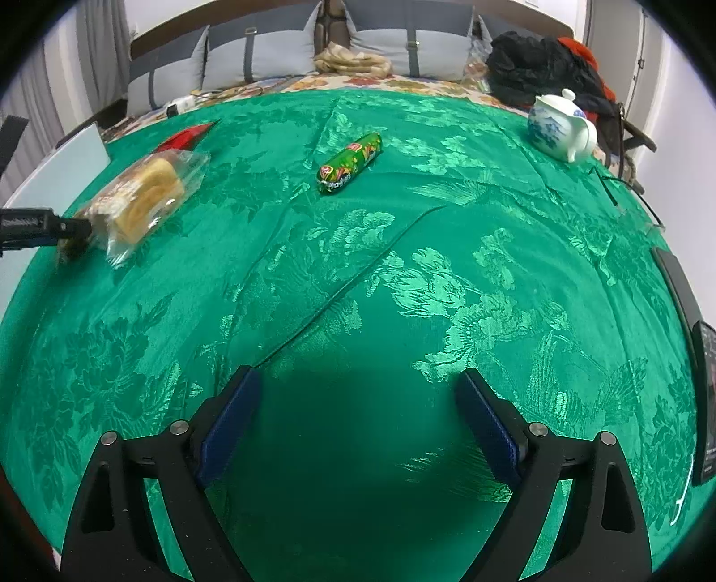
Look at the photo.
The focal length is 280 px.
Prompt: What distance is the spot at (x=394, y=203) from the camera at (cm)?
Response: 19.5

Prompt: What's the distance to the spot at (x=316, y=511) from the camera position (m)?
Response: 0.087

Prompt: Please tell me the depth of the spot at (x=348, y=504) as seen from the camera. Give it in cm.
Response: 8.9

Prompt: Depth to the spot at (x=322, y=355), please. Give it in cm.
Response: 12.9

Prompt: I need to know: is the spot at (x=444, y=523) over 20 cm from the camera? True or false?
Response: False.

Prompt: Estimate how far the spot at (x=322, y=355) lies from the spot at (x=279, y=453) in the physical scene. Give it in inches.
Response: 2.0

